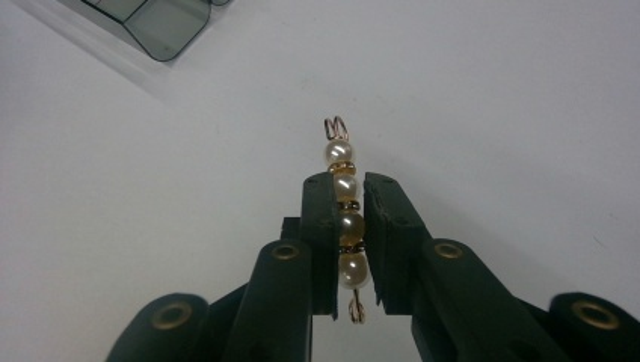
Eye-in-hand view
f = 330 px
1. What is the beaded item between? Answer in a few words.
The two dark gripper jaws
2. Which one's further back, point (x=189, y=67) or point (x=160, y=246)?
point (x=189, y=67)
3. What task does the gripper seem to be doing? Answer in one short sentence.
The gripper seems to be picking up or placing a small beaded ornament.
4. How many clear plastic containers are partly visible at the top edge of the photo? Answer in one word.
One
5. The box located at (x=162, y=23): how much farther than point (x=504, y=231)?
0.047 m
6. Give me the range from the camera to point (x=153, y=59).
0.229 m
